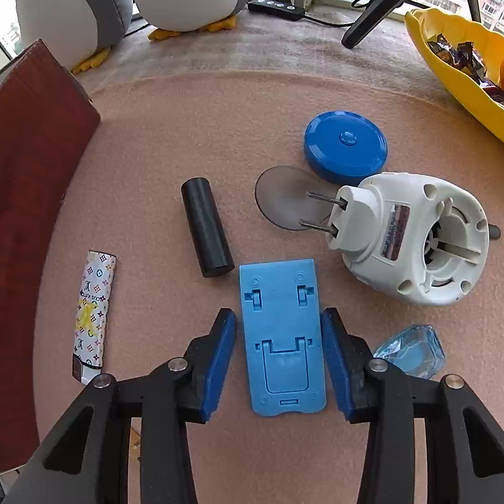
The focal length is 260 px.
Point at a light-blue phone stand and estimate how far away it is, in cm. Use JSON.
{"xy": [282, 335], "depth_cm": 11.8}
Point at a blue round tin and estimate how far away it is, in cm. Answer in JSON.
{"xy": [345, 147], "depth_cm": 13.5}
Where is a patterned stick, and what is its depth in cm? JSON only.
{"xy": [92, 314], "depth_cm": 11.8}
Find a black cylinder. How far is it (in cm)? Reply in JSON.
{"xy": [205, 227], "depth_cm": 12.4}
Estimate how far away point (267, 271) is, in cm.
12.5
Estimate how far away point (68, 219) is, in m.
0.14
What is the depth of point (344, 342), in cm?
9.0
